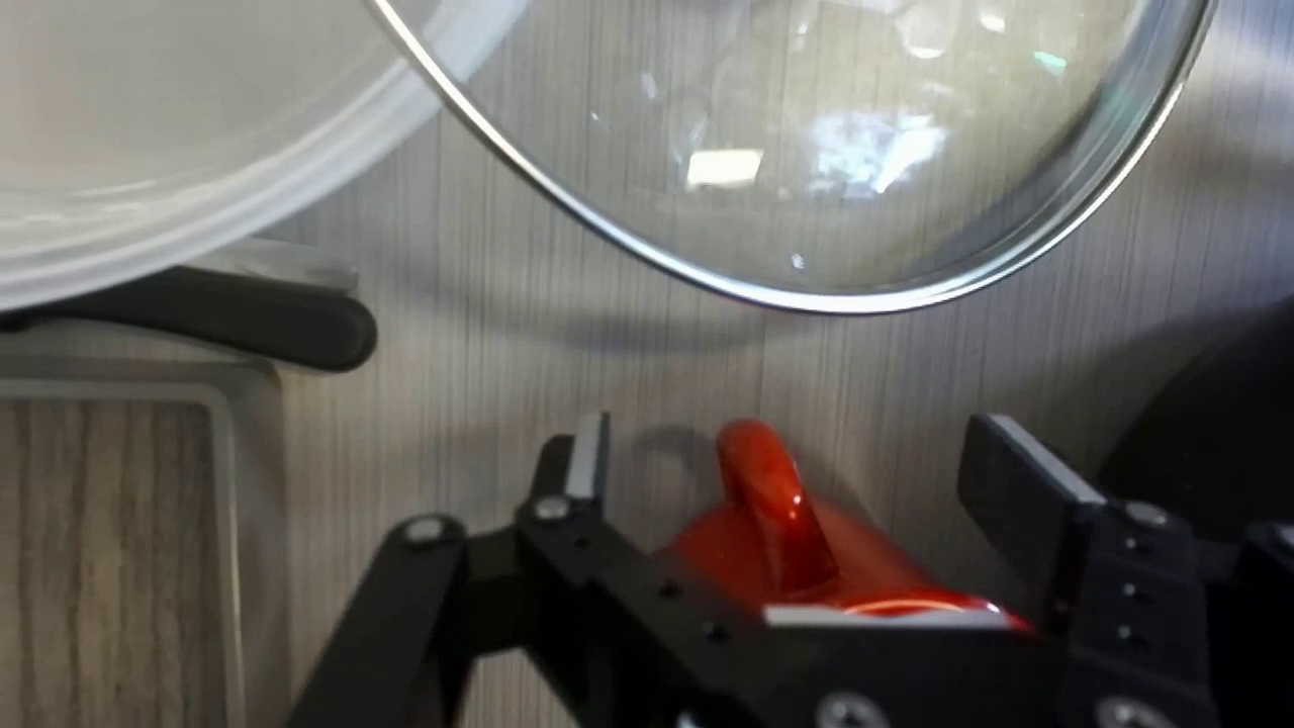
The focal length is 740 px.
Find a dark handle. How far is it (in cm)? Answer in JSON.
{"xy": [298, 325], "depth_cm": 18.9}
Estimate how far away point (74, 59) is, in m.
0.188
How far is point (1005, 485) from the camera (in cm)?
14.7
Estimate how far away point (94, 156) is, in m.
0.192
